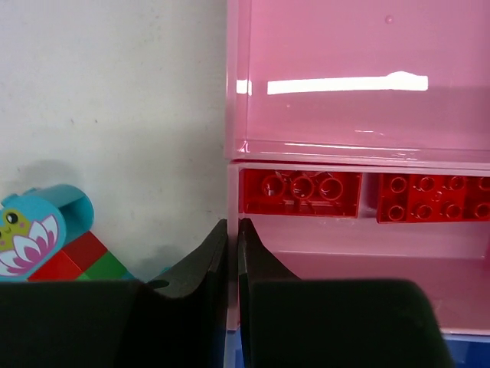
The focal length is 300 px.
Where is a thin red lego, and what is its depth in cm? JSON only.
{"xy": [410, 198], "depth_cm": 16.1}
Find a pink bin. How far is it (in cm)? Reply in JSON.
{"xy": [371, 90], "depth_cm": 16.8}
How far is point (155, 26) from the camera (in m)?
0.175
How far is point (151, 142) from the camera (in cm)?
18.9
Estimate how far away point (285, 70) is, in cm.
16.9
